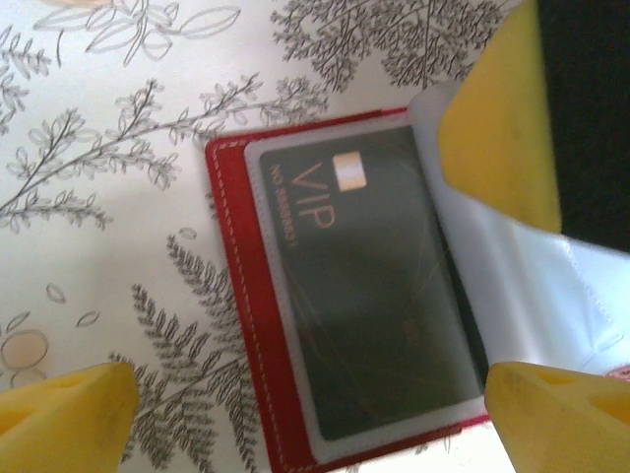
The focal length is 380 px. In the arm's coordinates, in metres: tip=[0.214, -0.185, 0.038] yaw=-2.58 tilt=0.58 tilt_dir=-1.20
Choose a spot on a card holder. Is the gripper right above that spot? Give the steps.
Card holder: pixel (264, 324)
Spot straight below the gripper: (318, 363)
Offset right in the picture ~ -0.016 m
Offset up in the picture ~ 0.011 m
Picture right, in the arm's axes = (cos(yaw), sin(yaw)) = (cos(-2.58), sin(-2.58)) = (-0.846, -0.533)
Picture up, in the arm's axes = (-sin(yaw), cos(yaw)) = (0.533, -0.846)
Move = offset right * picture right + offset up * picture up = -0.016 * (-0.846, -0.533) + 0.011 * (0.533, -0.846) = (0.019, -0.001) m
Target = tip + move = (0.214, -0.185) + (0.019, -0.001) = (0.233, -0.186) m
Length of the move = sqrt(0.019**2 + (-0.001)**2) = 0.019 m
Lined up (within 0.02 m)? 0.019 < 0.02, so yes
